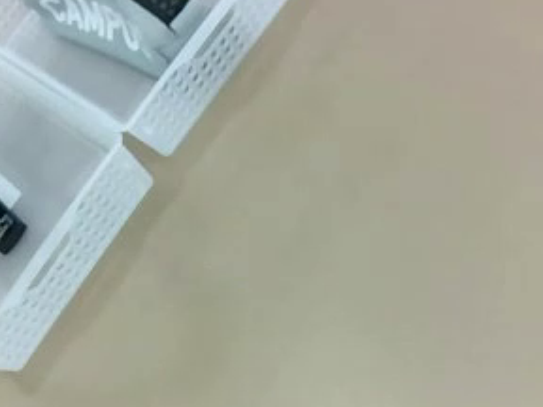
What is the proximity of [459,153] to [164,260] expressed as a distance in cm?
22.9

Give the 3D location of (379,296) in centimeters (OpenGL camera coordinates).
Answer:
(7.2, -6.1, -44.8)

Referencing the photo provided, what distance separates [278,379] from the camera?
450 mm

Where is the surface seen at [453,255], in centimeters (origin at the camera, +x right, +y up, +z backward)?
(12.1, -3.3, -44.2)

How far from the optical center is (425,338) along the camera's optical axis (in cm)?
42.8

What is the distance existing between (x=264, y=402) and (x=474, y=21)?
1.049 feet

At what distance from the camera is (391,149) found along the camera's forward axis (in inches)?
19.02

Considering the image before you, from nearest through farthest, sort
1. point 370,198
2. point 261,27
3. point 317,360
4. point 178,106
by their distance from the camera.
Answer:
point 317,360
point 370,198
point 178,106
point 261,27

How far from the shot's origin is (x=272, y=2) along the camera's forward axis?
1.773ft

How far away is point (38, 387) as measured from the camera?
19.96 inches

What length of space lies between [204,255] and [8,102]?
0.910 feet

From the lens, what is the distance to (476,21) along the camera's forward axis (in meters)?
0.498

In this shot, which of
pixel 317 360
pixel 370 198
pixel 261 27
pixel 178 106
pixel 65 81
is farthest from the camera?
pixel 65 81

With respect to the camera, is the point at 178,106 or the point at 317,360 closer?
the point at 317,360

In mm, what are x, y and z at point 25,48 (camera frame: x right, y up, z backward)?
(-245, 160, -649)

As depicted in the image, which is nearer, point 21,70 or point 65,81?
point 21,70

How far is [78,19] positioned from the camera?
591 millimetres

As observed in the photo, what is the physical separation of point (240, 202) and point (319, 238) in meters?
0.069

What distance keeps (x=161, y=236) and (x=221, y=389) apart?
12.9cm

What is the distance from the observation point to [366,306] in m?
0.448

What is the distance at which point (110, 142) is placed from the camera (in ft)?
1.721

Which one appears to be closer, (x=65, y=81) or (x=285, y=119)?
(x=285, y=119)

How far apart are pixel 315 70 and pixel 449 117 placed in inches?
4.45
